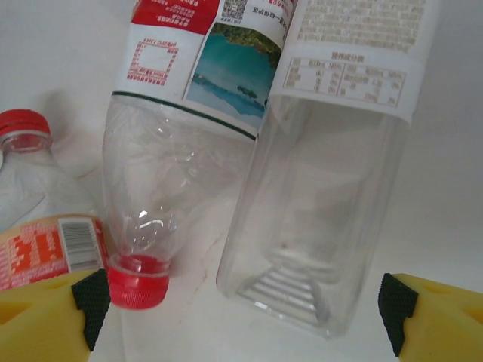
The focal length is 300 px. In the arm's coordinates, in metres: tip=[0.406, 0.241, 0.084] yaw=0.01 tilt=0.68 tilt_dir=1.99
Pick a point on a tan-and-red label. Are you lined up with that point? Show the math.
Tan-and-red label: at (46, 248)
Spot straight below the gripper: (281, 262)
Gap right in the image ≈ -0.108 m
Gap up in the image ≈ 0.007 m
Image right, in the arm's axes = (cos(yaw), sin(yaw)) = (cos(0.01), sin(0.01)) = (1.000, 0.010)
Image up, in the arm's axes = (-sin(yaw), cos(yaw)) = (-0.010, 1.000)
Move = gap right × image right + gap up × image up = -0.108 × (1.000, 0.010) + 0.007 × (-0.010, 1.000) = (-0.108, 0.006) m
New position = tip + move = (0.406, 0.241) + (-0.108, 0.006) = (0.298, 0.247) m
Distance to move = √((-0.108)² + 0.006²) = 0.108 m
Lined up (within 0.02 m)? 0.108 ≥ 0.02, so no
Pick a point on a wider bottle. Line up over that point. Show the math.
Wider bottle: at (186, 108)
Spot straight below the gripper: (281, 262)
Gap right in the image ≈ -0.032 m
Gap up in the image ≈ 0.069 m
Image right, in the arm's axes = (cos(yaw), sin(yaw)) = (cos(0.01), sin(0.01)) = (1.000, 0.010)
Image up, in the arm's axes = (-sin(yaw), cos(yaw)) = (-0.010, 1.000)
Move = gap right × image right + gap up × image up = -0.032 × (1.000, 0.010) + 0.069 × (-0.010, 1.000) = (-0.033, 0.069) m
New position = tip + move = (0.406, 0.241) + (-0.033, 0.069) = (0.373, 0.310) m
Distance to move = √((-0.033)² + 0.069²) = 0.076 m
Lined up before moving (within 0.02 m)? 0.076 ≥ 0.02, so no
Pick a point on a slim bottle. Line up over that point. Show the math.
Slim bottle: at (307, 219)
Spot straight below the gripper: (281, 262)
Gap right in the image ≈ 0.013 m
Gap up in the image ≈ 0.023 m
Image right, in the arm's axes = (cos(yaw), sin(yaw)) = (cos(0.01), sin(0.01)) = (1.000, 0.010)
Image up, in the arm's axes = (-sin(yaw), cos(yaw)) = (-0.010, 1.000)
Move = gap right × image right + gap up × image up = 0.013 × (1.000, 0.010) + 0.023 × (-0.010, 1.000) = (0.013, 0.023) m
New position = tip + move = (0.406, 0.241) + (0.013, 0.023) = (0.419, 0.264) m
Distance to move = √(0.013² + 0.023²) = 0.026 m
Lined up before moving (within 0.02 m)? 0.026 ≥ 0.02, so no
